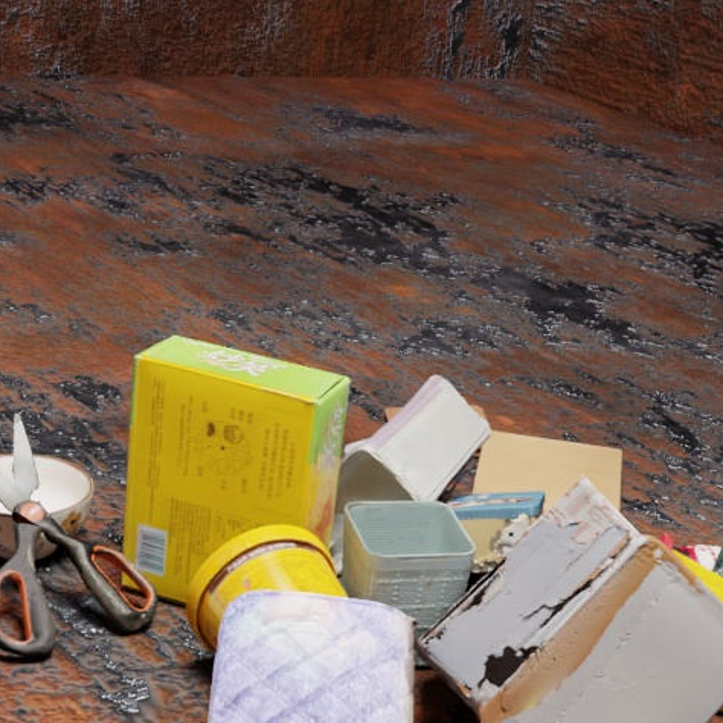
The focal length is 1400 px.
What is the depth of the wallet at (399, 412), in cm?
153.4
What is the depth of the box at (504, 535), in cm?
123.9
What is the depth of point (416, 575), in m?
1.078
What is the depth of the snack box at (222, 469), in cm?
112.7
